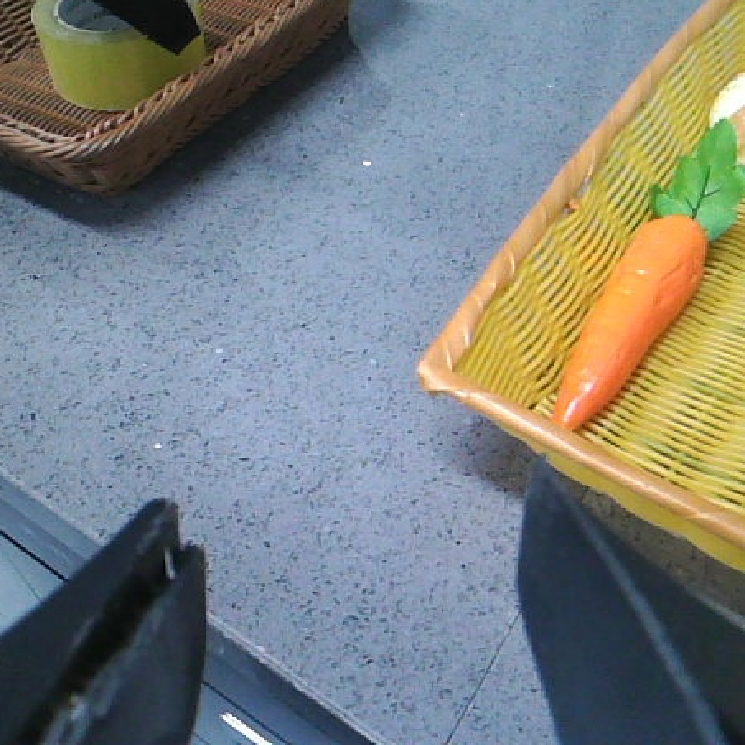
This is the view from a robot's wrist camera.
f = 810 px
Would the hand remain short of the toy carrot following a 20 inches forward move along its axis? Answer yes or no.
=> no
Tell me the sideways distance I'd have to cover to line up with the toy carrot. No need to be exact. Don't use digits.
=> right six inches
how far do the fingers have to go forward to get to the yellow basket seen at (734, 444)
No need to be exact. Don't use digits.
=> nine inches
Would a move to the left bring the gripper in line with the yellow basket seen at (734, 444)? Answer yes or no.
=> no
